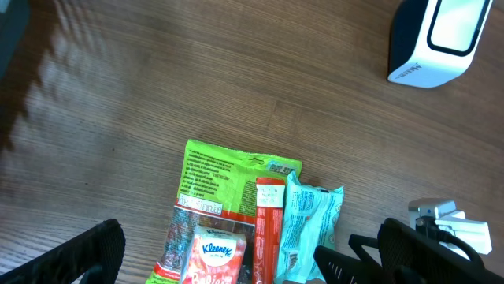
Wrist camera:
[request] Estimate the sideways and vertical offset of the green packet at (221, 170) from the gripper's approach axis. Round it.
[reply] Shift 1 inch left and 3 inches down.
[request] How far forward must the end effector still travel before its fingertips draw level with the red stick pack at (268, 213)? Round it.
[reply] 6 inches.
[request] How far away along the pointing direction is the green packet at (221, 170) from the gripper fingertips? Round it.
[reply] 7 inches.
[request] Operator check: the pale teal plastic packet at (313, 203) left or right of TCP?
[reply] Right.
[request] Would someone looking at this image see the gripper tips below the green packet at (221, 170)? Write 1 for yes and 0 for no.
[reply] 1.
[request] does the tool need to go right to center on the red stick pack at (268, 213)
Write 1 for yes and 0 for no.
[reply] 1
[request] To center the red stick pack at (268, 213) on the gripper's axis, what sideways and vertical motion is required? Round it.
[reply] 1 inch right; 5 inches down.
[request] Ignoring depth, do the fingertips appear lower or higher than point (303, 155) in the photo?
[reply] In the photo, the fingertips appear lower than point (303, 155).
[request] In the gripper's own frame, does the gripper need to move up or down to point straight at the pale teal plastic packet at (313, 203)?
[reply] Down.
